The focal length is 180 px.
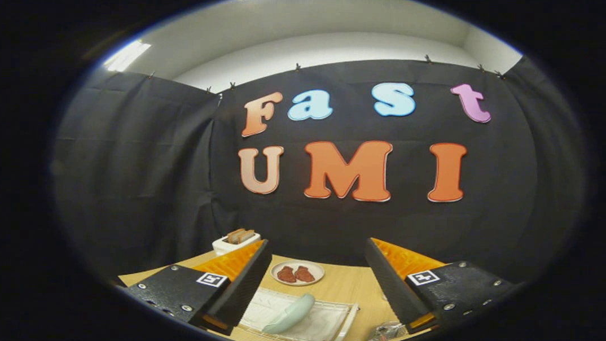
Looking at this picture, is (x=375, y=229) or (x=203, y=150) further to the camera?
(x=203, y=150)

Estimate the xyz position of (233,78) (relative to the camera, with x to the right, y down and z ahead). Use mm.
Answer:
(-599, -906, 1318)

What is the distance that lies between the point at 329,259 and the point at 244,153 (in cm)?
76.4

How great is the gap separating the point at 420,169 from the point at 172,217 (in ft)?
4.32

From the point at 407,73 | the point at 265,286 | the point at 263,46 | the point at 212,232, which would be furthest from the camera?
the point at 263,46

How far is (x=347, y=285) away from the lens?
1.754 feet

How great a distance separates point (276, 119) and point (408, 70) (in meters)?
0.71

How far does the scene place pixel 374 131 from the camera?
701mm

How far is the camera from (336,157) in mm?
766

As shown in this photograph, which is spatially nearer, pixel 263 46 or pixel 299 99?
pixel 299 99

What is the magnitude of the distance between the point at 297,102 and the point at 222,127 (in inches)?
20.53

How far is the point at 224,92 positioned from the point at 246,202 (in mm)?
882

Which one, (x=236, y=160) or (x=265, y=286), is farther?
(x=236, y=160)

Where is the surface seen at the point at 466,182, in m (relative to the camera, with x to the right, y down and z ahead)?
(0.655, 0.046, 0.528)

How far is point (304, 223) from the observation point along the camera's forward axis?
2.675 ft

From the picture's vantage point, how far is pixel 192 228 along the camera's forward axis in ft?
3.12

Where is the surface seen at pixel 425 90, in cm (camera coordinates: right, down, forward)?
(52.0, -40.9, 60.2)

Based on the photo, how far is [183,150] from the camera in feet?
3.03

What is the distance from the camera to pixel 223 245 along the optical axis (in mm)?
594

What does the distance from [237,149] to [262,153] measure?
0.640 ft

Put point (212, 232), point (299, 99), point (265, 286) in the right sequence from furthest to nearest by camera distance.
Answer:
point (212, 232) > point (299, 99) > point (265, 286)

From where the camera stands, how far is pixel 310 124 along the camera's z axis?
0.82m

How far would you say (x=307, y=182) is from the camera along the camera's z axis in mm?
817
